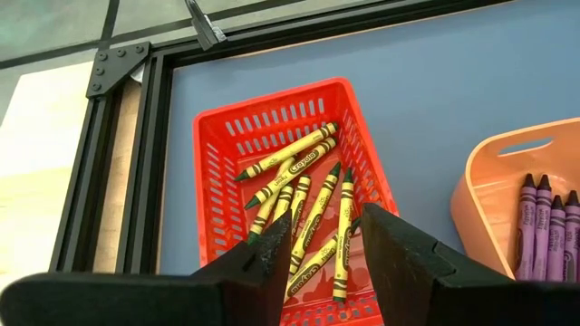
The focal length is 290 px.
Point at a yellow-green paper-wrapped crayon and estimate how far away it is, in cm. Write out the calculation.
Pixel: (347, 194)
Endpoints: (339, 301), (349, 169)
Size in pixels = sqrt((349 - 339)^2 + (301 - 169)^2) = 132 px
Actual size ≈ 9.1 cm
Distance = focal length * actual size / size in pixels = 290 * 9.1 / 132 = 20.0 cm
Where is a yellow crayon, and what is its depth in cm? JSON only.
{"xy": [260, 220], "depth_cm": 22.1}
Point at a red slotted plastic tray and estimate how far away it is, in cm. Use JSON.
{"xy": [245, 129], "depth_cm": 22.8}
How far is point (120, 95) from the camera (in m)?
0.30
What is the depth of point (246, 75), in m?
0.30
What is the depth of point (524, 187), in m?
0.21
